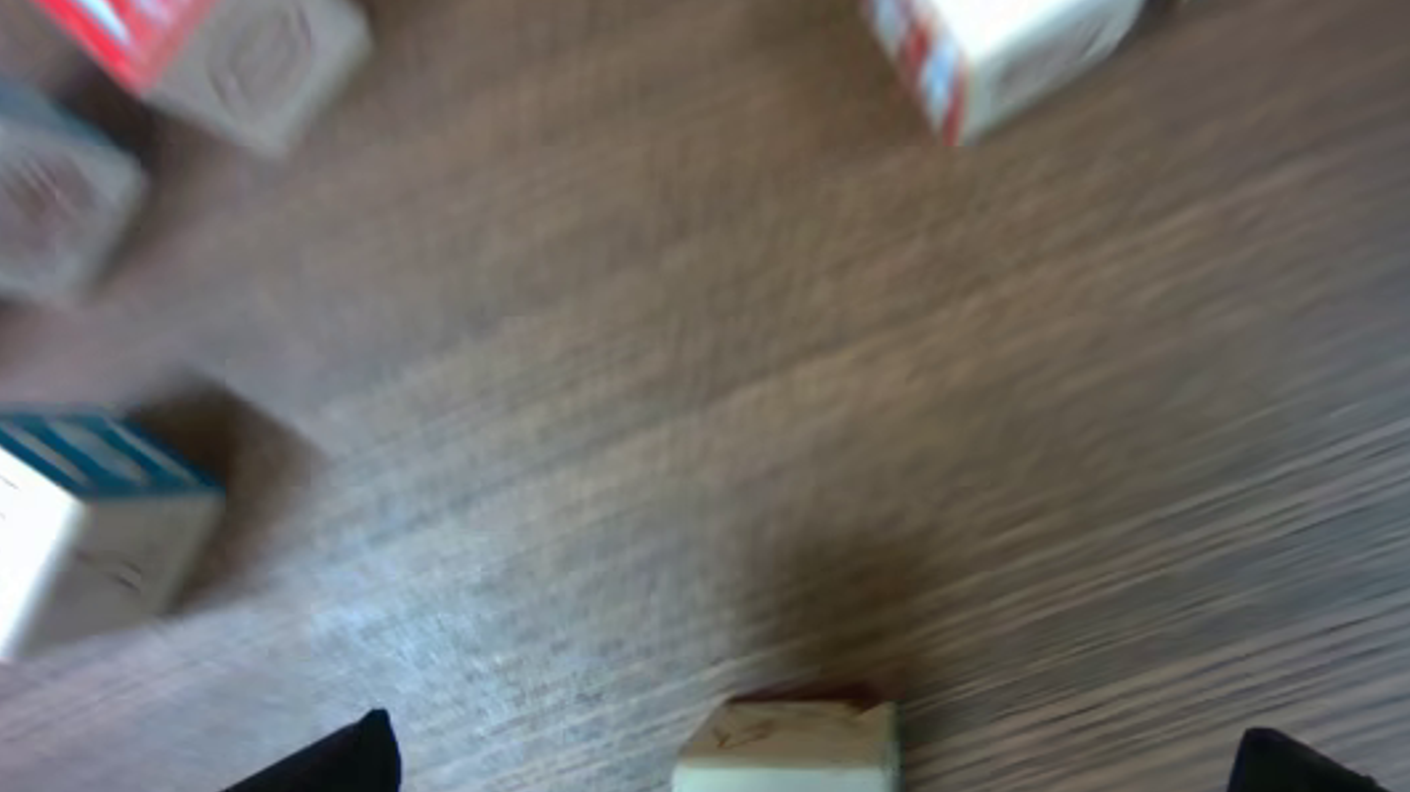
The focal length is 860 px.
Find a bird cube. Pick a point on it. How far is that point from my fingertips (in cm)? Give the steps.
Where the fingertips would meet: at (810, 768), depth ≈ 9.5 cm
Bird cube: at (96, 508), depth ≈ 13.6 cm
Forward = object depth − fingertip depth = 13.6 − 9.5 = 4.1 cm
Right of the fingertips ≈ -11.4 cm
Down from the fingertips ≈ -2.6 cm
Distance = √(forward² + right² + down²) = √(4.1² + (-11.4)² + (-2.6)²) = 12.4 cm
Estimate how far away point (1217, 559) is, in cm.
14.1
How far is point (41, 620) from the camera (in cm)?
13.7
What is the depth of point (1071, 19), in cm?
12.3
